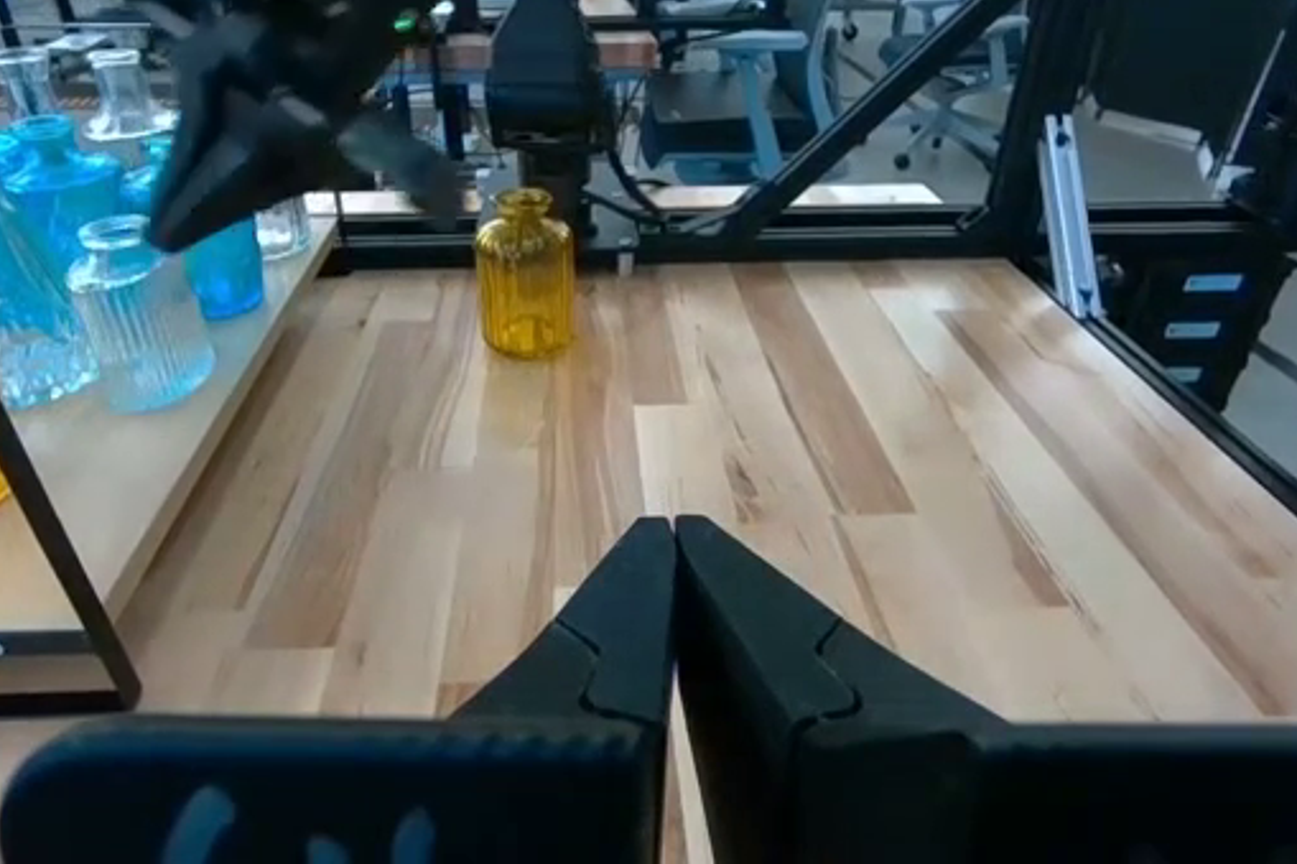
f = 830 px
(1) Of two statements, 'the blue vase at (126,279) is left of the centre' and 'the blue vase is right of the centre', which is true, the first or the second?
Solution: the first
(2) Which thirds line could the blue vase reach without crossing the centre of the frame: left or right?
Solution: left
